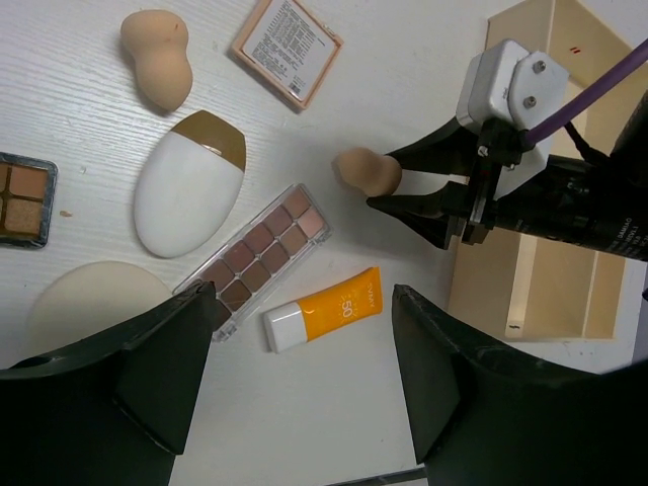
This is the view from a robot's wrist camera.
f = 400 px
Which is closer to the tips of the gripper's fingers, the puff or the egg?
The egg.

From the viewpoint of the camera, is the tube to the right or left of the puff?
Right.

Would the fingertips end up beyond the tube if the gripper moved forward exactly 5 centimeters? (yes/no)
No.

